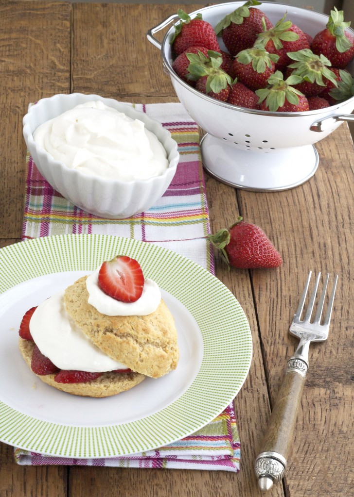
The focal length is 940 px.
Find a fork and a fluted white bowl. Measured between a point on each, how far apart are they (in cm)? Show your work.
Fork: at (292, 387), depth ≈ 68.6 cm
Fluted white bowl: at (96, 186), depth ≈ 78.8 cm
Gap in the image plane ≈ 21.5 cm
Depth gap = 78.8 - 68.6 = 10.2 cm
Straight-line distance = sqrt(gap in the image plane^2 + depth gap^2) = sqrt(21.5^2 + 10.2^2) = 23.8 cm
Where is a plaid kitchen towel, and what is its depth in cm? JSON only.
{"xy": [171, 234], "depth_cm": 83.3}
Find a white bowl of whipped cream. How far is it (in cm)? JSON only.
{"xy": [100, 153], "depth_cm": 80.4}
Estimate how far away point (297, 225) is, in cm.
85.2
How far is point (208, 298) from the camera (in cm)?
72.8
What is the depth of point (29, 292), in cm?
72.5
